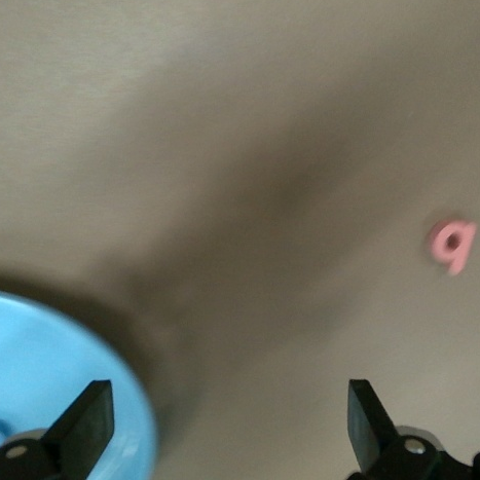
Figure out the distance from the fingertips to the blue plate at column 17, row 346. (Unit: cm) Number only. Answer: 12.9
